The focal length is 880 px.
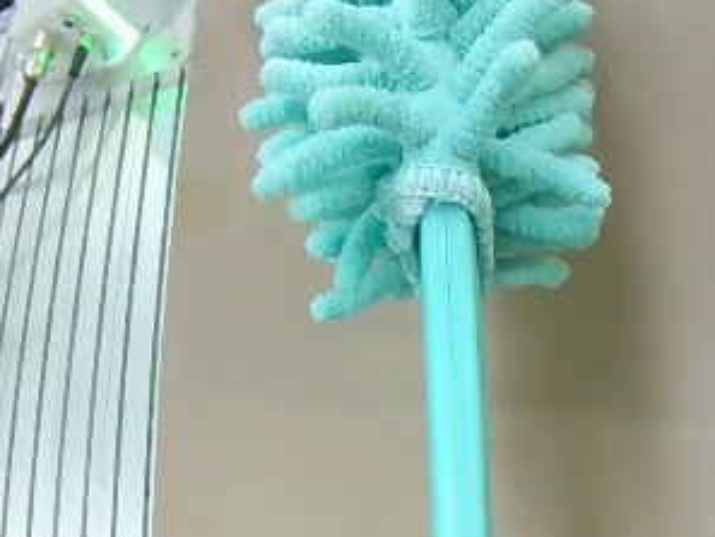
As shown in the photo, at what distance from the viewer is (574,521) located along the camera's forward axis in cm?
37.1

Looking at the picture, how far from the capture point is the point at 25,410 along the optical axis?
75.3cm

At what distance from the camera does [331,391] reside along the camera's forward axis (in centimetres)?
46.2

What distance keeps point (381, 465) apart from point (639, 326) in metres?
0.144

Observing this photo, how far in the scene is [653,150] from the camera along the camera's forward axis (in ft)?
1.431

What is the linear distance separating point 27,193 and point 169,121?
0.190m

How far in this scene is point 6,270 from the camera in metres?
0.852

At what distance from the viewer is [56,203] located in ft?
2.818

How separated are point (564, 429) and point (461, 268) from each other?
0.876 ft

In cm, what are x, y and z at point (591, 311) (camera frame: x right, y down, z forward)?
(11.2, 1.9, 41.3)

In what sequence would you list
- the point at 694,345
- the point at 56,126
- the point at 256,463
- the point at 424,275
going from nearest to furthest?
the point at 424,275
the point at 694,345
the point at 256,463
the point at 56,126

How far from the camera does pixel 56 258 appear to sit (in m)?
0.823

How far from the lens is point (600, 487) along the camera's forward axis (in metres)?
0.373

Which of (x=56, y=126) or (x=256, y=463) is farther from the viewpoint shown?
(x=56, y=126)

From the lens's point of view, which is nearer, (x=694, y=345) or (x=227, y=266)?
(x=694, y=345)

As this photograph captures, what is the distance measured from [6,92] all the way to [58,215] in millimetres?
243

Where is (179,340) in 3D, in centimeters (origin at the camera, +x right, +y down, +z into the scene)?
(-10.9, 4.2, 52.8)

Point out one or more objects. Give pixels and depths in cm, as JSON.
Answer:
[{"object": "teal handle", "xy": [458, 482], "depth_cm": 13.1}]
